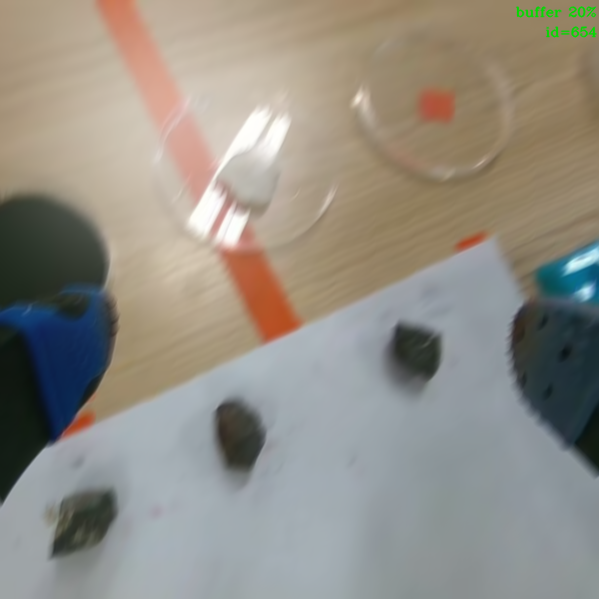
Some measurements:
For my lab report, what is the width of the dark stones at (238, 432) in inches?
A grasp on the dark stones at (238, 432) requires a jaw opening of about 0.8 inches.
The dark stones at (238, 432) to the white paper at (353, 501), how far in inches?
The Euclidean distance from the dark stones at (238, 432) to the white paper at (353, 501) measures 2.5 inches.
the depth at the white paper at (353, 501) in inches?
From the viewpoint of this photo, the white paper at (353, 501) is 8.5 inches away.
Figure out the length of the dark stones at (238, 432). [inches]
The longest measurement of the dark stones at (238, 432) is around 1.2 inches.
